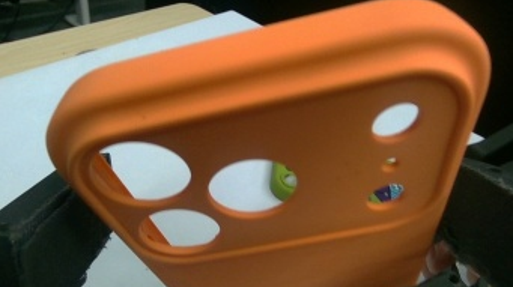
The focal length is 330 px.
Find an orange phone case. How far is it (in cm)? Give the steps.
Position in the image: (303, 152)
Opposite edges: (107, 222), (469, 134)
Size in pixels = √((469 − 107)² + (222 − 134)²) = 373 px
Actual size ≈ 6.6 cm
Distance = focal length × actual size ÷ size in pixels = 330 × 6.6 ÷ 373 = 5.8 cm
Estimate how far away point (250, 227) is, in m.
0.07
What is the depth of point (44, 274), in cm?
6.0
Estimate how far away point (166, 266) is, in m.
0.08
